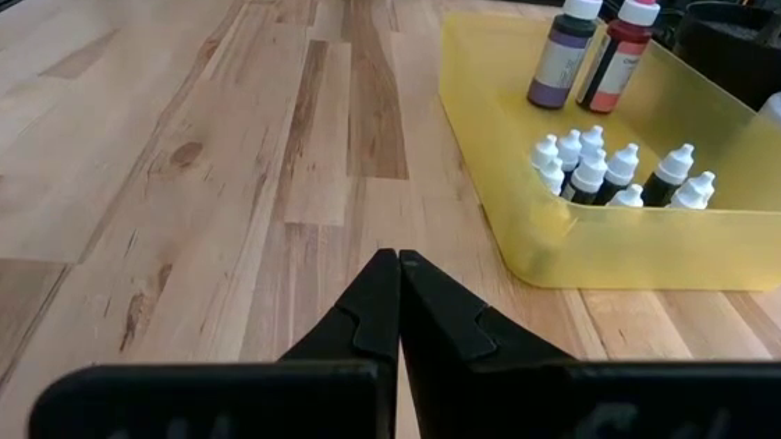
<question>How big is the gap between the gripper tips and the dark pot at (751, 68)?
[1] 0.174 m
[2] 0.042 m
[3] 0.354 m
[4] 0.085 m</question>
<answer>[3] 0.354 m</answer>
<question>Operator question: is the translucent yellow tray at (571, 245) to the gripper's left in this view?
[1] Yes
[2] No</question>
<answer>[2] No</answer>
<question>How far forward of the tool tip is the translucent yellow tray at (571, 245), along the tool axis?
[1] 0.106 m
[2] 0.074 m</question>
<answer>[1] 0.106 m</answer>
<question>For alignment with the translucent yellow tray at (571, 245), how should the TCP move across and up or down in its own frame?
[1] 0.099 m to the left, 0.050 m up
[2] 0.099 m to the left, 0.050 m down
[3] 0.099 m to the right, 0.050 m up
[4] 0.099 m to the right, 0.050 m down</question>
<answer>[4] 0.099 m to the right, 0.050 m down</answer>
